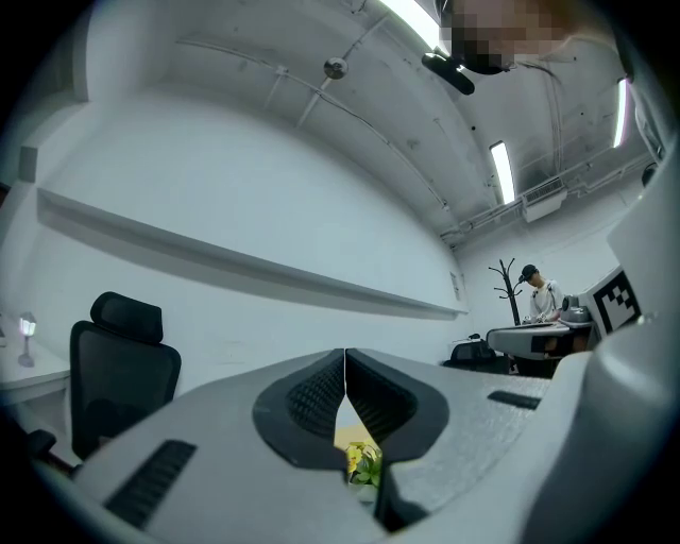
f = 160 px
point column 374, row 216 depth (feet):
5.3
distance from point column 213, row 355 to point column 337, row 148 (feet):
7.4
point column 308, row 231 depth from viewpoint (feet):
3.3
point column 489, row 291 or point column 213, row 355 in front:
point column 213, row 355
